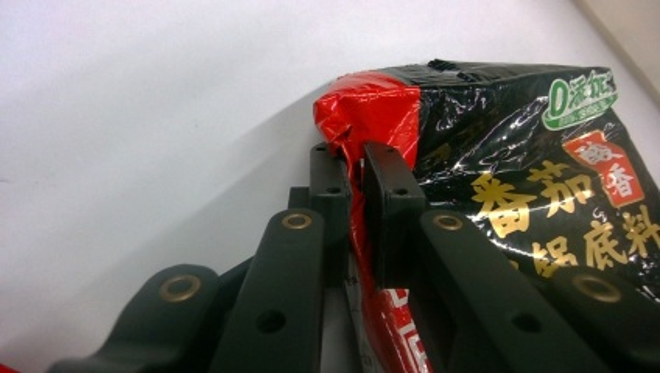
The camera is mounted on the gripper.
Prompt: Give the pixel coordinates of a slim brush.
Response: not found

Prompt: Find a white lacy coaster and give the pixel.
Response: white lacy coaster not found

